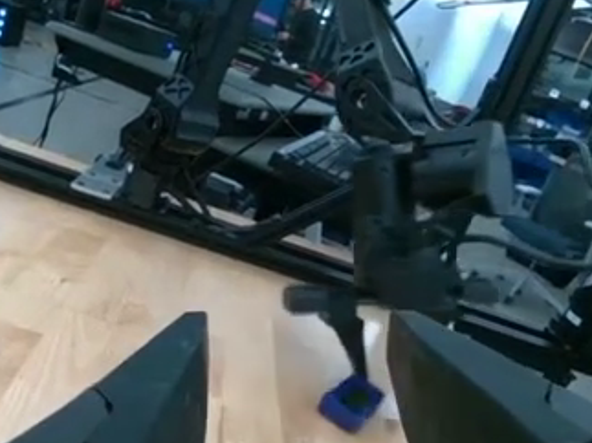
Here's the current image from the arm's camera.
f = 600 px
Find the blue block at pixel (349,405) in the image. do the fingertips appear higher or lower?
higher
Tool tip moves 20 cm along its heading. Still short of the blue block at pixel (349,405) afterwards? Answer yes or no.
yes
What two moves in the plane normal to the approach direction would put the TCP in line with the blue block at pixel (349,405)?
7.4 cm to the right, then 23.7 cm down
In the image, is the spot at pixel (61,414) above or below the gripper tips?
below
